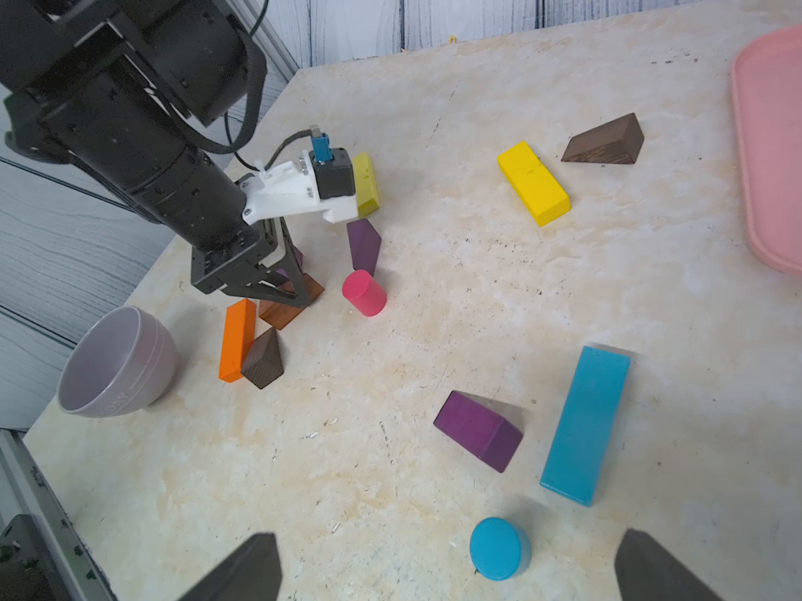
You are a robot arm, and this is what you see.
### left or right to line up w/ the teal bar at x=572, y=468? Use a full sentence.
For alignment with the teal bar at x=572, y=468, the direction of travel is right.

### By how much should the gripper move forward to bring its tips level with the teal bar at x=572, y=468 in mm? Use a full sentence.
Counting only the direction the gripper points, the teal bar at x=572, y=468 is ahead of the jaw tips by 95 mm.

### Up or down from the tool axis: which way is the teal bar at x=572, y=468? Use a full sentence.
For pointing at the teal bar at x=572, y=468, the required vertical shift in the gripper's frame is down.

